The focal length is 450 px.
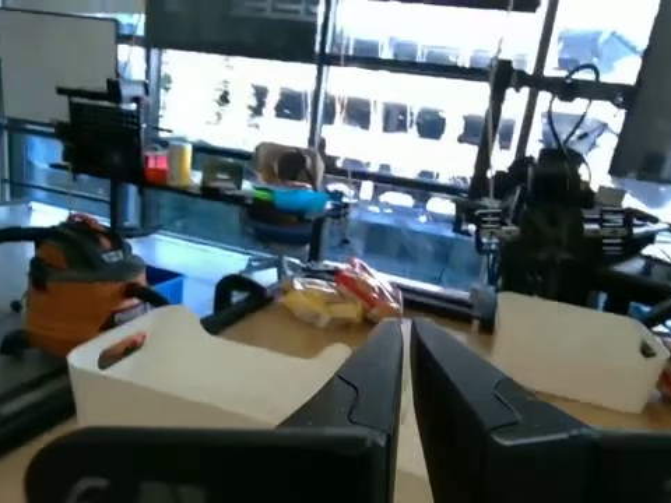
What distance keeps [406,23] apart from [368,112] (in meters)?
0.692

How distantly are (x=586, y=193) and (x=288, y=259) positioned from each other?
278.6cm

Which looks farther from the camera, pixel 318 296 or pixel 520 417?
pixel 318 296

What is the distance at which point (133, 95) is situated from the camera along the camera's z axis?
2189 millimetres

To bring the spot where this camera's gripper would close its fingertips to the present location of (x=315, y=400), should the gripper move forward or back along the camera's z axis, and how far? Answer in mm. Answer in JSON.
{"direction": "back", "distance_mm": 42}

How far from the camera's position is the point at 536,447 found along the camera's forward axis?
0.044 m

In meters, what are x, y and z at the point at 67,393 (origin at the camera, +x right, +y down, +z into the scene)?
(-0.230, 0.122, 0.399)

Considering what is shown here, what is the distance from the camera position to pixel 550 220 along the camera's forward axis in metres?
0.568

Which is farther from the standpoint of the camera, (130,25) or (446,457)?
(130,25)

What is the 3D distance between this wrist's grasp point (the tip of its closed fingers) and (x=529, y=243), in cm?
51.8

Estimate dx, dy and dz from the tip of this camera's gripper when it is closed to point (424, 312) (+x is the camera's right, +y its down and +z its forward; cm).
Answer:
(13.5, 8.3, 65.2)

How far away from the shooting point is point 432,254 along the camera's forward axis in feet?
11.077

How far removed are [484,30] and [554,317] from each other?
309.8 cm

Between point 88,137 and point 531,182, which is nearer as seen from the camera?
point 531,182

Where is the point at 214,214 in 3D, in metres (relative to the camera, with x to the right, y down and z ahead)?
(-1.022, -0.313, 3.914)

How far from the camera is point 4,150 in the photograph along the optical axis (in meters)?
4.081

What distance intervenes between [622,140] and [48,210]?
4.340 metres

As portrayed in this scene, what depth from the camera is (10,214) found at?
157.57 inches

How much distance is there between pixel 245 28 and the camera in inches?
145.53

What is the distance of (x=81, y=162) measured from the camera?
2432mm

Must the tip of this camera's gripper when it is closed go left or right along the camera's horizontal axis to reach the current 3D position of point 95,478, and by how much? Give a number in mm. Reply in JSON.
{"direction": "left", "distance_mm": 36}

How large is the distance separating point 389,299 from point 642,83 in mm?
848

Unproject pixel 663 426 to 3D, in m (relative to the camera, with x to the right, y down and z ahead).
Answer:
(0.379, 0.203, 0.495)

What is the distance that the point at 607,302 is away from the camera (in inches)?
40.11

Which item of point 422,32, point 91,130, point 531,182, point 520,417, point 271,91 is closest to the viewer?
point 520,417

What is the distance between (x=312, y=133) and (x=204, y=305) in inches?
64.56

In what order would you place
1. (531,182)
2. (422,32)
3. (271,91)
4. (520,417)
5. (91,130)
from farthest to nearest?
1. (271,91)
2. (422,32)
3. (91,130)
4. (531,182)
5. (520,417)
